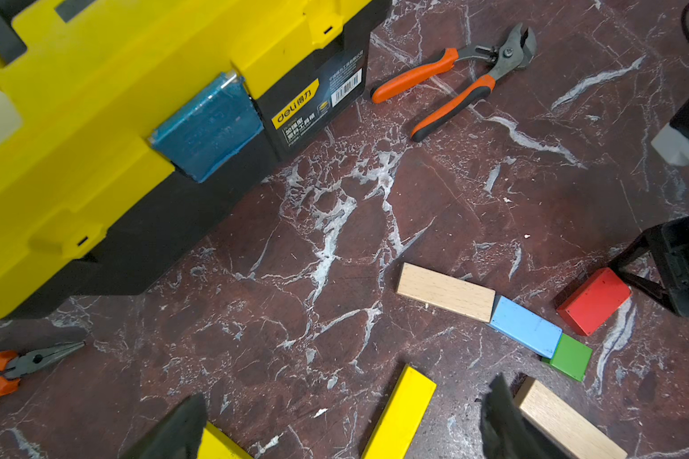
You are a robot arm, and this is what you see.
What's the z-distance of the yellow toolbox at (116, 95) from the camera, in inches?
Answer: 6
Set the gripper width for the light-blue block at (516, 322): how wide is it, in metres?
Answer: 0.03
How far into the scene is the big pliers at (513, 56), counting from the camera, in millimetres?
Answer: 341
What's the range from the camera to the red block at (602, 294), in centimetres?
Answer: 28
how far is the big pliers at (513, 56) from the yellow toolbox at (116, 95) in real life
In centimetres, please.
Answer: 38
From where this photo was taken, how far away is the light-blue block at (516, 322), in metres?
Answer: 0.28
